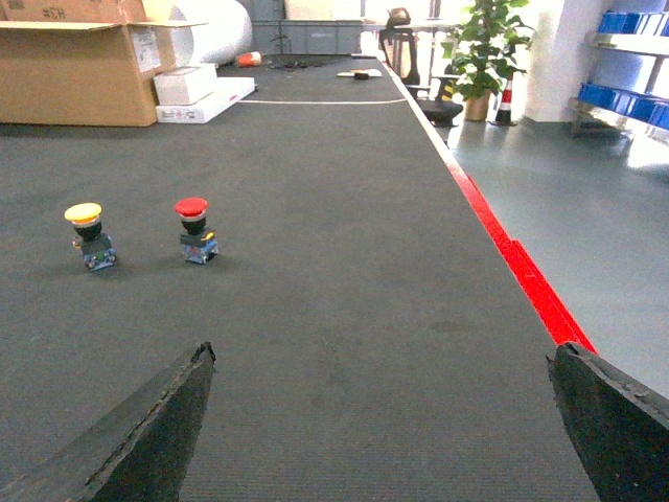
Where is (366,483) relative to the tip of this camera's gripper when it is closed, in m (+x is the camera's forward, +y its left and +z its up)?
(0.200, -0.008, -0.138)

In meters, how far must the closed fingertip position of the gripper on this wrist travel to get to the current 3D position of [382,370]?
0.300

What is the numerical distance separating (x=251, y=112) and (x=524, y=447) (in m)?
1.235

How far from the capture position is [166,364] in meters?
0.392

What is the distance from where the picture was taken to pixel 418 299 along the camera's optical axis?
48.7cm

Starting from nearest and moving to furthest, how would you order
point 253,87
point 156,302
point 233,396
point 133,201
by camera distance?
point 233,396 → point 156,302 → point 133,201 → point 253,87

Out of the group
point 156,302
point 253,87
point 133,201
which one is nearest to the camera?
point 156,302

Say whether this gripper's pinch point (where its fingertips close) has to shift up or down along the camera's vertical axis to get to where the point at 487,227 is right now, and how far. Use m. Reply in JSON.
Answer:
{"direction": "up", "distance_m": 0.074}

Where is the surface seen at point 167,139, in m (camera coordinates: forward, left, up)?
(1.045, 0.436, 0.299)

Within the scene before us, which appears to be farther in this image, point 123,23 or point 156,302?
point 123,23

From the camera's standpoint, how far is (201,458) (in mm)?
314

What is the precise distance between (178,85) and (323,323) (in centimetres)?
98.5

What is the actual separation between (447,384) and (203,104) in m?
1.112

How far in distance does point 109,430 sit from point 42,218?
73.6cm

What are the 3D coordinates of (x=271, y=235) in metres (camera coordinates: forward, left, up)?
(0.617, 0.105, 0.035)

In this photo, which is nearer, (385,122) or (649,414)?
(649,414)

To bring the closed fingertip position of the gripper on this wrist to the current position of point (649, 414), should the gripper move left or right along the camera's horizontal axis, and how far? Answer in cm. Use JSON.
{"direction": "right", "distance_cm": 4.6}

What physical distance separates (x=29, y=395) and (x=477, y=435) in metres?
0.378

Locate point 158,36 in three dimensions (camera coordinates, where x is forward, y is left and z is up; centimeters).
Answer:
(117.6, 51.9, 62.9)

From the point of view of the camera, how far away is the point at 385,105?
1.418 metres

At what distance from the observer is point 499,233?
0.644 m

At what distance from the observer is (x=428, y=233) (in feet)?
2.082

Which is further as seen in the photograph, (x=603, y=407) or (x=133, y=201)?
(x=133, y=201)

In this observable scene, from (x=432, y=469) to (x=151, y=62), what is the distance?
4.045 ft

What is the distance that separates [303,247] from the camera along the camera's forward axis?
58.7 centimetres

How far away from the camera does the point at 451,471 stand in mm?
309

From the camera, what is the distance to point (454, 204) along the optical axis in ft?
2.406
